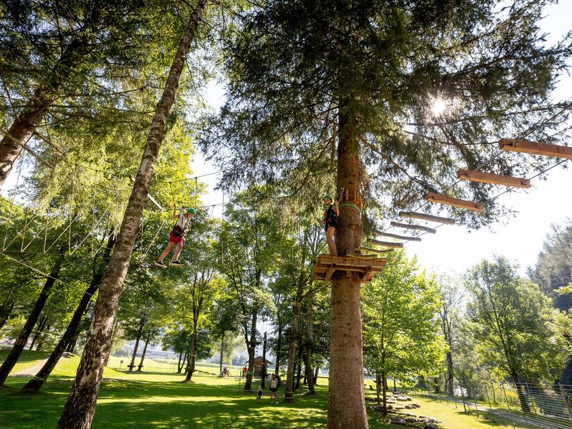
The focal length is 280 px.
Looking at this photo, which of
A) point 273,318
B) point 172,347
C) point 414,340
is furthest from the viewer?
point 172,347

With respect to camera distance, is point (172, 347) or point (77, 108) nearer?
point (77, 108)

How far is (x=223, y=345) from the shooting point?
4210cm

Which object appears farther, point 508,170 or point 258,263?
point 258,263

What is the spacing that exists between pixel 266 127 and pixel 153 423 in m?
9.34

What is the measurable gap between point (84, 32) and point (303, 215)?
7499mm

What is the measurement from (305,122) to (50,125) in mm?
7039

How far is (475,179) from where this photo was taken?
646cm

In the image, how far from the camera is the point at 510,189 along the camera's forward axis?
802 cm

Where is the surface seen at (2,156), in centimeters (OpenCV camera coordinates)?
(-654, -134, 644)

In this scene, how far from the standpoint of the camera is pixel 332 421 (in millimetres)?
5303

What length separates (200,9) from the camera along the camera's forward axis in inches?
284

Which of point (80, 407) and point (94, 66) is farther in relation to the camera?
point (94, 66)

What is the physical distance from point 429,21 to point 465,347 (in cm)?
4586

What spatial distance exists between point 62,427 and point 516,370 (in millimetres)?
29830

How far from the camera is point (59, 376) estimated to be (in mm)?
18895

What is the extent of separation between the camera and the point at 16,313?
24404 millimetres

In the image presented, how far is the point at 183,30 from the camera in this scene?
8305 millimetres

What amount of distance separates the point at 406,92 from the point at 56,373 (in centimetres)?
2721

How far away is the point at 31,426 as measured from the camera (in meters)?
7.21

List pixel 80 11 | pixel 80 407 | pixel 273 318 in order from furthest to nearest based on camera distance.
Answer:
pixel 273 318, pixel 80 11, pixel 80 407

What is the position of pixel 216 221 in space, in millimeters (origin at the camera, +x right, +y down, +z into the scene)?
(-5475, 572, 22266)

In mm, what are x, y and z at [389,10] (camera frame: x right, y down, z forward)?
(2117, -4172, 5790)
